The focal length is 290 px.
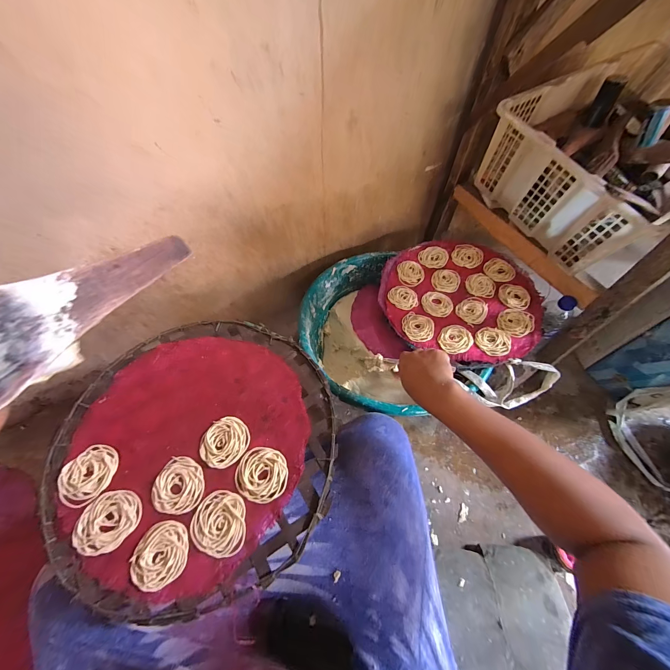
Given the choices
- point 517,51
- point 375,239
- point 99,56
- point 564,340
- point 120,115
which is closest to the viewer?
point 99,56

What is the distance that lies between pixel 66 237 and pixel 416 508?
705 mm

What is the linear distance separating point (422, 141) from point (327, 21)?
1.113 ft

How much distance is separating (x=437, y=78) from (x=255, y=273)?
1.893 ft

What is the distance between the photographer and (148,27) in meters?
0.369

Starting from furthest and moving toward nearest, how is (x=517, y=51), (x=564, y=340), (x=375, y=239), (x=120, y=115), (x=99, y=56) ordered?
(x=375, y=239) > (x=564, y=340) > (x=517, y=51) > (x=120, y=115) > (x=99, y=56)

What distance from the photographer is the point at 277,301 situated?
0.836 metres

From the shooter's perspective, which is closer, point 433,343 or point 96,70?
point 96,70

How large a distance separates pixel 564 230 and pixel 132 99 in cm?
76.8

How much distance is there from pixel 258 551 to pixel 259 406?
18.7 centimetres

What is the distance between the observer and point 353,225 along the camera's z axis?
783 mm

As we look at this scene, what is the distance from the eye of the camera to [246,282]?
0.752 m

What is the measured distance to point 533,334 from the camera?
61.9cm

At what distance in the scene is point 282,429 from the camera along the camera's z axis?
44.3 cm

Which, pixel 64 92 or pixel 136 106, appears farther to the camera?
pixel 136 106

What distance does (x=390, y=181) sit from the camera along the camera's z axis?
2.412ft

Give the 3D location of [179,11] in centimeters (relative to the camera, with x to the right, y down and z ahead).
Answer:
(-19.6, -40.9, 37.0)

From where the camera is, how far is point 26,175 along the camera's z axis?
41.6cm

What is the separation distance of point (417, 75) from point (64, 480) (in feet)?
3.003

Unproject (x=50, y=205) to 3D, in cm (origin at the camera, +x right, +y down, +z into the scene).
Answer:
(-43.6, -19.8, 44.9)

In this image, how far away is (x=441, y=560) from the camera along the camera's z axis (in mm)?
533

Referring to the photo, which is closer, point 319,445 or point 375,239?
point 319,445

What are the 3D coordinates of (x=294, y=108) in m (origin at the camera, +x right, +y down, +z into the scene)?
(-0.071, -0.398, 0.513)
